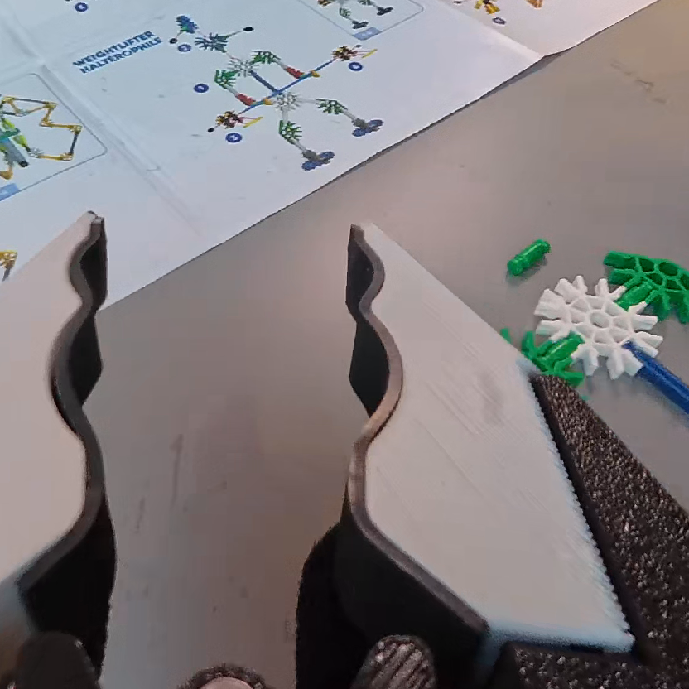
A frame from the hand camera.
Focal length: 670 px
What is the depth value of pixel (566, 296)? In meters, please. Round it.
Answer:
about 0.25m
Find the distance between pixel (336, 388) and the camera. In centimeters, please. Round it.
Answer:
about 22cm
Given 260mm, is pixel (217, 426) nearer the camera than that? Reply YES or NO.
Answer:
YES
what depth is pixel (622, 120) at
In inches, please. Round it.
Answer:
about 12in
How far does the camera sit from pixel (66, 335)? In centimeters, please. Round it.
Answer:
about 9cm
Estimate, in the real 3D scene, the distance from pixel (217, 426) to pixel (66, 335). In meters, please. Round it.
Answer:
about 0.11m
